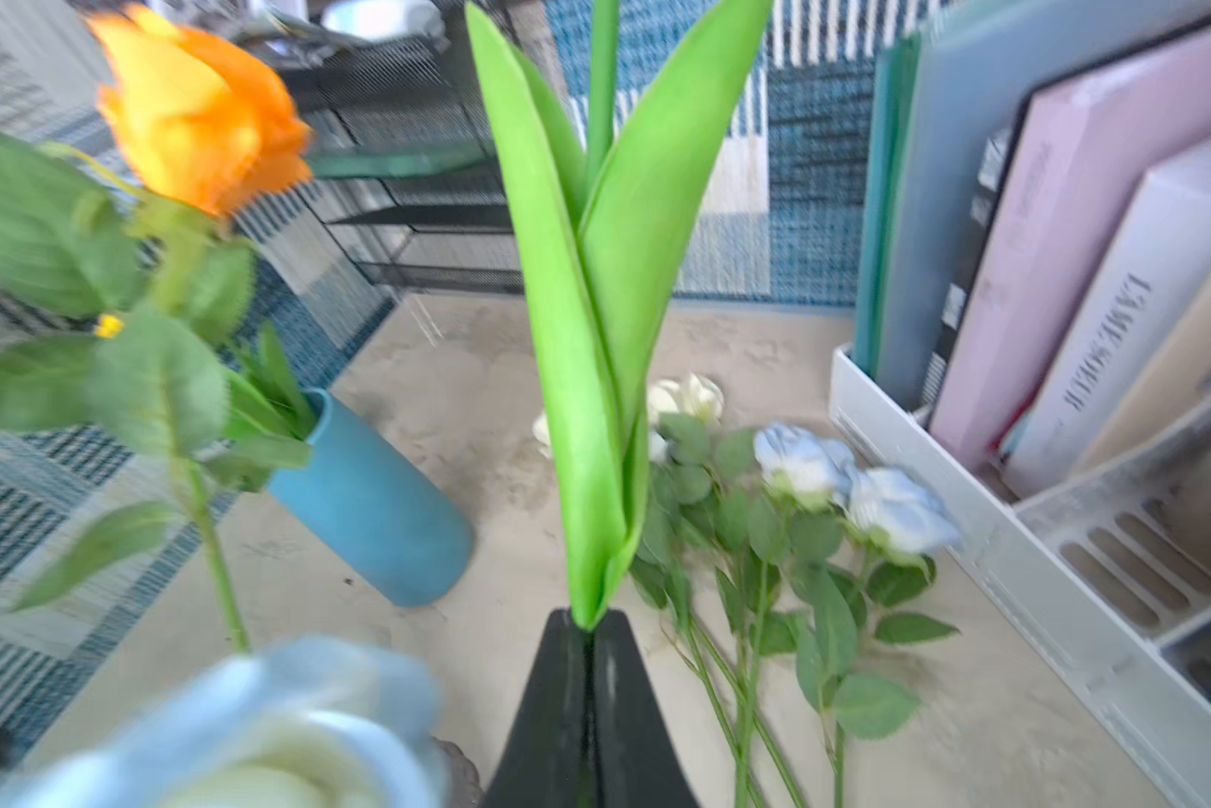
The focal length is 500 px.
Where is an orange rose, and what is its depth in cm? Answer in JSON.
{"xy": [209, 131], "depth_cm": 17.0}
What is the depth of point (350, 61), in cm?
47.1
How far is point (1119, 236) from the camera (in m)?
0.255
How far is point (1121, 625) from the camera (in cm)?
27.2
